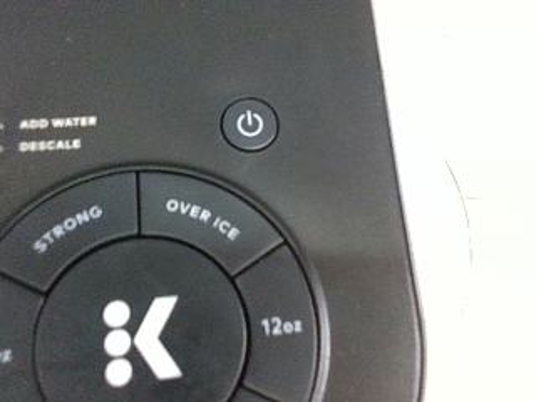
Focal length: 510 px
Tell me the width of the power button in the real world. 0.012 metres
